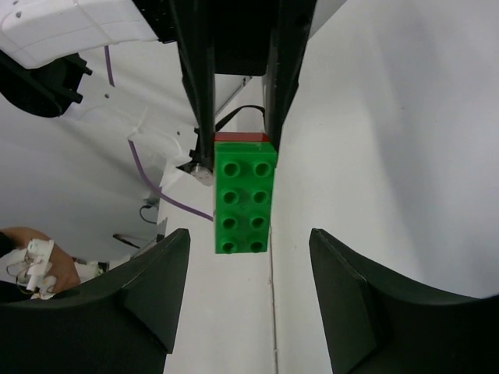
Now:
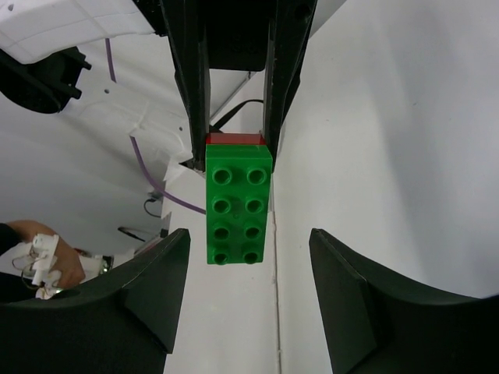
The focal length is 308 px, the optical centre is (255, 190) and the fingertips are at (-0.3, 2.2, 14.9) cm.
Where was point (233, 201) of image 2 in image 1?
[240, 192]
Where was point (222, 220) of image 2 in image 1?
[230, 211]
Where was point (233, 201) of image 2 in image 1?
[241, 192]
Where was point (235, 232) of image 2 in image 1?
[241, 222]
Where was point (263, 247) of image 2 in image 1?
[267, 237]
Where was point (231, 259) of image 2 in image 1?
[238, 248]
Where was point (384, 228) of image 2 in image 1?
[379, 228]
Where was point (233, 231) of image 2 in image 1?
[240, 221]
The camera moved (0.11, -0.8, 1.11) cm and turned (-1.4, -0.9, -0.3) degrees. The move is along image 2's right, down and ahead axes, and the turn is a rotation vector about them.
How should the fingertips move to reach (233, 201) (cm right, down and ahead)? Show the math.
Match in image 1: (240, 192)
Lens distortion: small
Without the rotation = (240, 192) rotated by (1.4, 0.9, 0.3) degrees = (245, 184)
Parallax in y = 184 - 201 = -17 px
Pixels from centre = 184 - 190 = -6 px
Depth = (focal length · move down - pixels from centre · move ahead) / parallax = (308 · (-0.8) - (-6) · 1.11) / (-17) = (-246.4 - (-6.66)) / (-17) = -239.74 / (-17) = 14.1 cm
Right of the camera = (x - centre x) · depth / focal length = (233 - 255) · 14.1 / 308 = -1.0 cm
Down from the camera = (y - centre y) · depth / focal length = (201 - 190) · 14.1 / 308 = 0.5 cm
Offset = (right, down, depth) - fingertips = (-1.0, 0.5, 14.1) - (-0.3, 2.2, 14.9) = (-0.7, -1.7, -0.8) cm
If I closed now, would that point be between the fingertips? maybe
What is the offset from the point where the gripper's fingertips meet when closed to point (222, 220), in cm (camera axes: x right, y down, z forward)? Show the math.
Match in image 1: (230, 211)
Lens distortion: small
Without the rotation = (230, 211) rotated by (1.4, 0.9, 0.3) degrees = (235, 203)
Parallax in y = 203 - 220 = -17 px
Pixels from centre = 203 - 190 = 13 px
Depth = (focal length · move down - pixels from centre · move ahead) / parallax = (308 · (-0.8) - 13 · 1.11) / (-17) = (-246.4 - 14.43) / (-17) = -260.83 / (-17) = 15.3 cm
Right of the camera = (x - centre x) · depth / focal length = (222 - 255) · 15.3 / 308 = -1.6 cm
Down from the camera = (y - centre y) · depth / focal length = (220 - 190) · 15.3 / 308 = 1.5 cm
Offset = (right, down, depth) - fingertips = (-1.6, 1.5, 15.3) - (-0.3, 2.2, 14.9) = (-1.3, -0.7, 0.4) cm
If I closed now, would that point be between the fingertips? maybe
